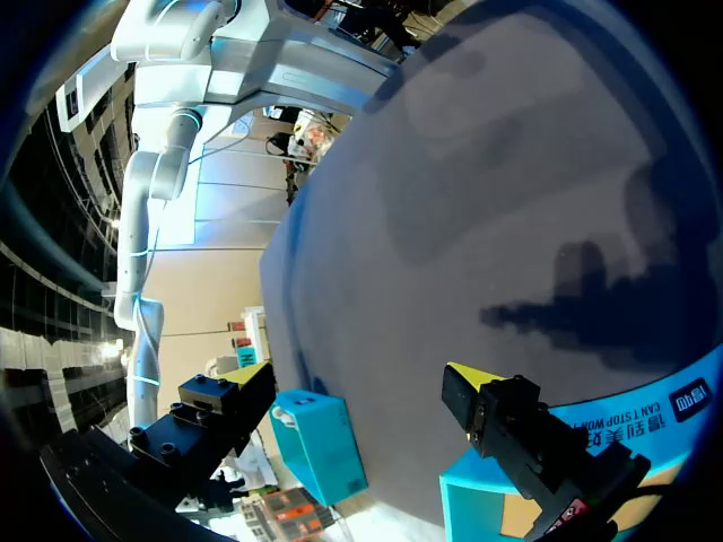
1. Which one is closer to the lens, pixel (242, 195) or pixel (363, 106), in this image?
pixel (363, 106)
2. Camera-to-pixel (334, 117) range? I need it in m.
2.06 metres
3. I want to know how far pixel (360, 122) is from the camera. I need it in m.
0.47 metres
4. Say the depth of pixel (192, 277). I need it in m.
1.89 metres
